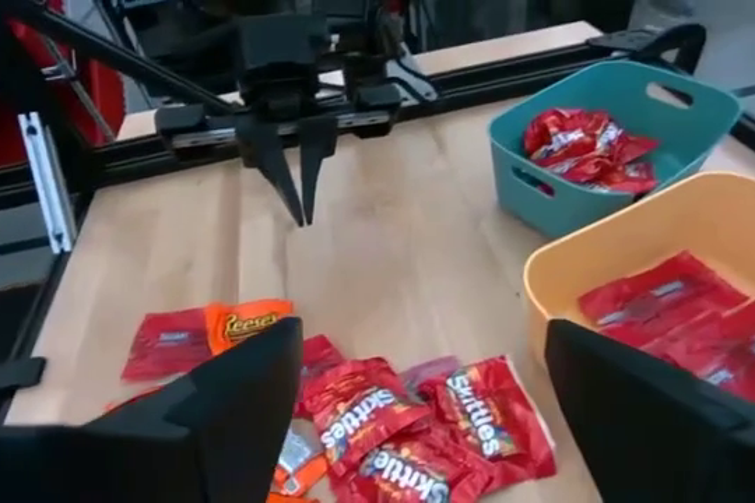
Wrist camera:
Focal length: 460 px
Prompt: If the red packet at (168, 348) were pushed farther away from the gripper in the camera view, which side of the gripper would it end up on, left or right?
Response: left

Prompt: Is there more horizontal room between the red packet at (168, 348) and the left edge of the photo than between it and the right edge?
Response: no

